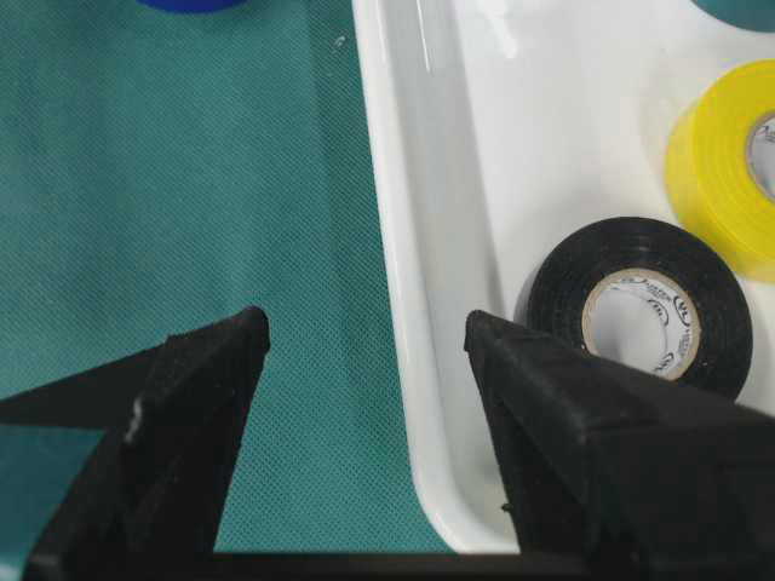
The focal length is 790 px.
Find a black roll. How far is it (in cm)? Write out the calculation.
Position in the image: (631, 304)
Endpoints: (545, 260), (751, 328)
Size in pixels = sqrt((751 - 545)^2 + (328 - 260)^2) = 217 px
Physical size: about 6.6 cm
Depth = focal length * physical size / size in pixels = 790 * 6.6 / 217 = 24.0 cm
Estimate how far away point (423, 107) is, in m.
0.269
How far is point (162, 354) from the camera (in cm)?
11.7
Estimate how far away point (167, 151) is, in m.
0.263
